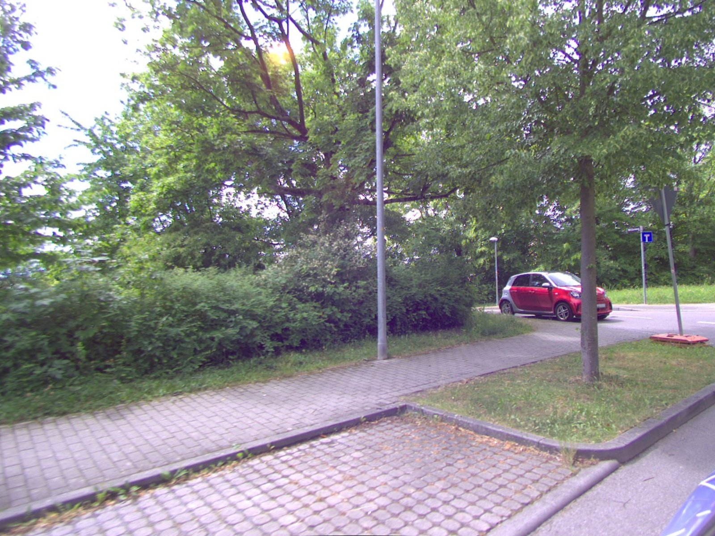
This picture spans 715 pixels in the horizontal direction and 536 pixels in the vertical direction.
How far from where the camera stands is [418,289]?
9072 mm

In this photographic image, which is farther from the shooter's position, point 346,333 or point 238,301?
point 346,333

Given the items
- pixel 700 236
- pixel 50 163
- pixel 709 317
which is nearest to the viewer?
pixel 50 163

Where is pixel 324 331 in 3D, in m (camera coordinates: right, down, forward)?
(-0.58, 1.06, 7.73)

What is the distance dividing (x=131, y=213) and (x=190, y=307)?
48.3 feet

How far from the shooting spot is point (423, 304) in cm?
917

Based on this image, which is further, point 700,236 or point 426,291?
point 700,236

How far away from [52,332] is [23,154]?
3.09 metres

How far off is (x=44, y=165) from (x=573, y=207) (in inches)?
1030

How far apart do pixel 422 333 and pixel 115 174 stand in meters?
17.7

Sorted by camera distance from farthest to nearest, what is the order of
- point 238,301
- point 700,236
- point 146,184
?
point 700,236
point 146,184
point 238,301

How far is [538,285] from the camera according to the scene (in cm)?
1427

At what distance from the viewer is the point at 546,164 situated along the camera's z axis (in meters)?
5.88

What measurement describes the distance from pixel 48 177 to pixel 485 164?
720 centimetres

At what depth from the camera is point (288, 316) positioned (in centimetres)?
719

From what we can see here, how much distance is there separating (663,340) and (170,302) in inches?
345

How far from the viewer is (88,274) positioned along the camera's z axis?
17.6 ft

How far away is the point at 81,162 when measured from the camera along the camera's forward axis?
2040 cm

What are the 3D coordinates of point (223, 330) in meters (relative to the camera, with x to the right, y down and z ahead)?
(-1.86, 0.83, 6.15)

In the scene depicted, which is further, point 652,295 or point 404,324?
point 652,295

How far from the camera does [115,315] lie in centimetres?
549

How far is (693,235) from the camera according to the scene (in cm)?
2673

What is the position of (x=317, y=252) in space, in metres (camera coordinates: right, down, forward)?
(-0.75, -0.28, 8.39)
